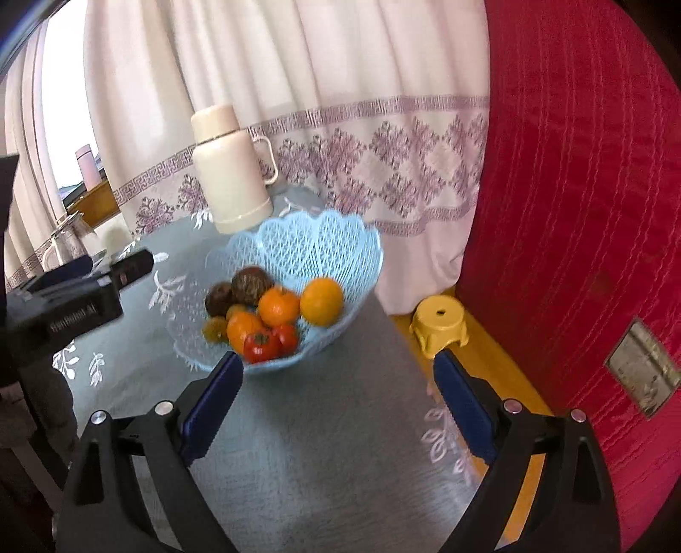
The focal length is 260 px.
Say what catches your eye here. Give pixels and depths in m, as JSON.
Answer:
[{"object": "fruits", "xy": [279, 311], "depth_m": 0.223}, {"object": "blue basket", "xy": [324, 238], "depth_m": 0.300}]

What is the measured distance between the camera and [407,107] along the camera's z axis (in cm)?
63.2

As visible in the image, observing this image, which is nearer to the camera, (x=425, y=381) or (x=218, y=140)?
(x=425, y=381)

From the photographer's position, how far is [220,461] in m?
0.140

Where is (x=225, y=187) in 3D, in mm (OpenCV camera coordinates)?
(-201, -168, 419)

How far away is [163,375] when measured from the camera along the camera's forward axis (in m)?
0.216

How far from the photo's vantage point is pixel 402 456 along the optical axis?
0.442 feet

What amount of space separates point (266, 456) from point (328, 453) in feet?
0.140

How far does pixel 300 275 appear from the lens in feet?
0.998

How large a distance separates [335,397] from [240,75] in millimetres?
734

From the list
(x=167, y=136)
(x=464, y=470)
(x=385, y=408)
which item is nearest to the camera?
(x=464, y=470)

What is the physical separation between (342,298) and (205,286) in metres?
0.162

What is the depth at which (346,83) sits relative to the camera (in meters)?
0.590

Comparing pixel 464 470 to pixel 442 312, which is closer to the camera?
pixel 464 470

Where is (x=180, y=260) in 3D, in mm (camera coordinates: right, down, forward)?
(-287, -37, 415)

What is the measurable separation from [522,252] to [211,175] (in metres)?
0.928

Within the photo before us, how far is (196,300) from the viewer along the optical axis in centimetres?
25.4

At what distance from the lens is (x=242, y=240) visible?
0.311 m
